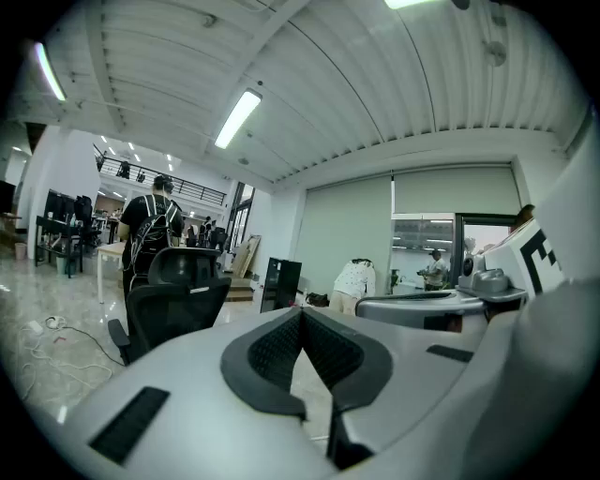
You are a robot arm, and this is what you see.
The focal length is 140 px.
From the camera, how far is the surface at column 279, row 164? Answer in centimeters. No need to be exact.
267 cm
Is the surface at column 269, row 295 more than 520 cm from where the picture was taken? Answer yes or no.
no
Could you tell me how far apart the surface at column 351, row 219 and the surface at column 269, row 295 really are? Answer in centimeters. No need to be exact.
177 cm
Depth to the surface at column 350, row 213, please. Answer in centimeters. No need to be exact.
221 cm
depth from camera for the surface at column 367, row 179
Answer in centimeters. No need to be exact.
206 cm
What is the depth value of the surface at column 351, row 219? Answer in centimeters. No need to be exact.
218 cm
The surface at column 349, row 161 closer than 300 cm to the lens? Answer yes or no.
yes
